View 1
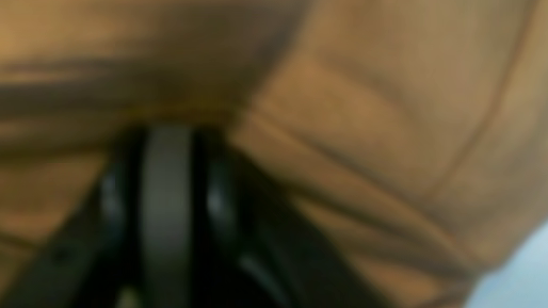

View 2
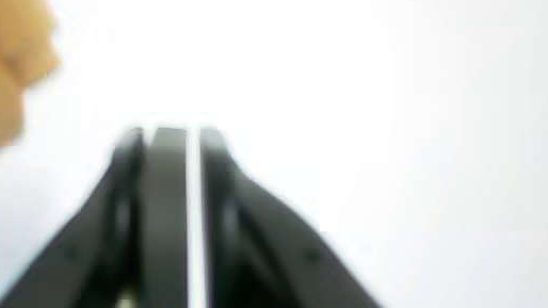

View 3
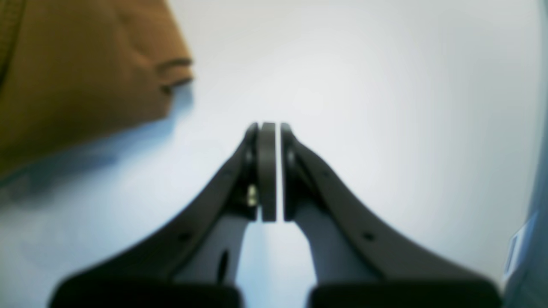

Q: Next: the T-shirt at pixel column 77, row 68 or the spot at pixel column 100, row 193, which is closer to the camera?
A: T-shirt at pixel column 77, row 68
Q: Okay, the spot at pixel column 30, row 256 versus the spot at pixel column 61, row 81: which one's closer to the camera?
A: spot at pixel column 61, row 81
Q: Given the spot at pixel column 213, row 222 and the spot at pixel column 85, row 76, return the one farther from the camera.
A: spot at pixel column 85, row 76
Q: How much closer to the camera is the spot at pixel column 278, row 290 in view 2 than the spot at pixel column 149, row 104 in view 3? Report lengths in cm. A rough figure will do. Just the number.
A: 6
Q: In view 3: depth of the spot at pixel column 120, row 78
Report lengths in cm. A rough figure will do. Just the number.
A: 13
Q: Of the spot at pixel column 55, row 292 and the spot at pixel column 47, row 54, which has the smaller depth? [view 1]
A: spot at pixel column 55, row 292
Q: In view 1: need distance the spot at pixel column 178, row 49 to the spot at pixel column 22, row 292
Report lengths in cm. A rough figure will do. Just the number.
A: 6
